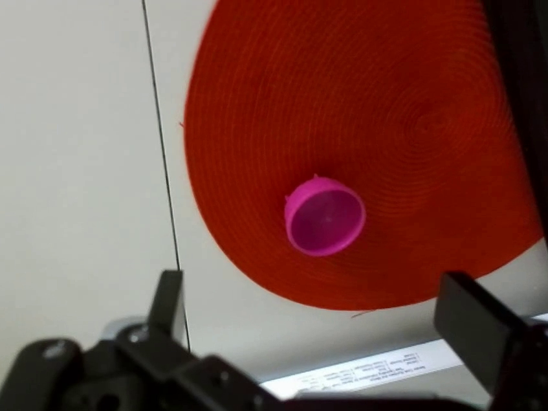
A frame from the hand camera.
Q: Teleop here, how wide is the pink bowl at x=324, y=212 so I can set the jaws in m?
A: 0.059
